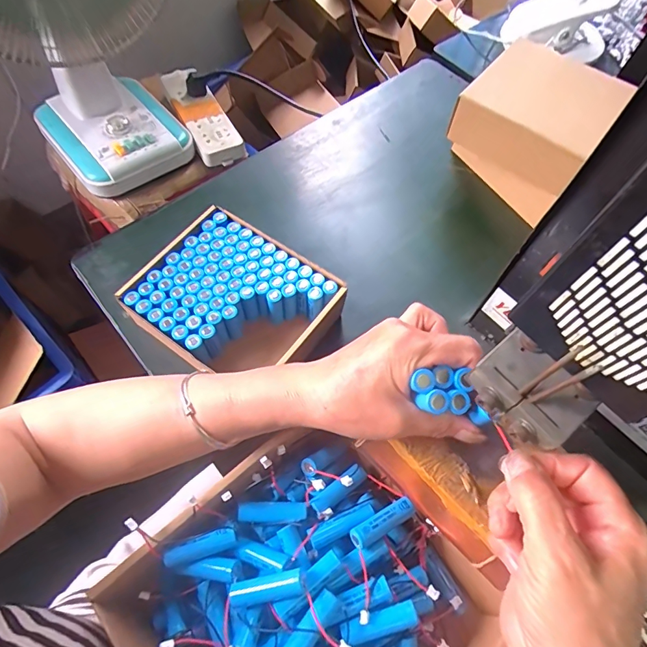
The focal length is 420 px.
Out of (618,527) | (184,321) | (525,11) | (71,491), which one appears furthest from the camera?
(525,11)

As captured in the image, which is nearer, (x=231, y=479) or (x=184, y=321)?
(x=231, y=479)

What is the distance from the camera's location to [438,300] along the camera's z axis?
46.3 centimetres

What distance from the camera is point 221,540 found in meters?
0.284

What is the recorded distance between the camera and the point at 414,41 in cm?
100.4

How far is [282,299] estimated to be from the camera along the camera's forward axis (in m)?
0.385

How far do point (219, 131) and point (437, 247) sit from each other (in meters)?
0.510

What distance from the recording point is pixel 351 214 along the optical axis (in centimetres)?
48.8

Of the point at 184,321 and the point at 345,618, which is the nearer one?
the point at 345,618

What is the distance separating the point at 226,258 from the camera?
0.399 m

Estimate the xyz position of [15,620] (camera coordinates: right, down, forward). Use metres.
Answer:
(-0.182, 0.175, 0.246)

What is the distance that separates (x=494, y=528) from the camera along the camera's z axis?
22.5 centimetres

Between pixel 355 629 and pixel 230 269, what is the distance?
296 millimetres

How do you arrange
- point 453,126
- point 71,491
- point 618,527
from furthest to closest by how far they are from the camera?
point 453,126 > point 71,491 > point 618,527

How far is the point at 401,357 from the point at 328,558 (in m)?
0.144

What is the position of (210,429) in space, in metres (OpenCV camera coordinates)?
(-0.075, 0.070, 0.276)

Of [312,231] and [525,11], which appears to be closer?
[312,231]

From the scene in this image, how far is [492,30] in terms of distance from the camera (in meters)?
0.653

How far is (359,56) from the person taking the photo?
1.050 metres

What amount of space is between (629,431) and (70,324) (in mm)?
1212

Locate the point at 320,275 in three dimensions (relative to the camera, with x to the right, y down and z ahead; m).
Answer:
(-0.003, -0.046, 0.393)

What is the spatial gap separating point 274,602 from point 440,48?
72.7 cm

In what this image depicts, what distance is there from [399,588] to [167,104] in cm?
87.8
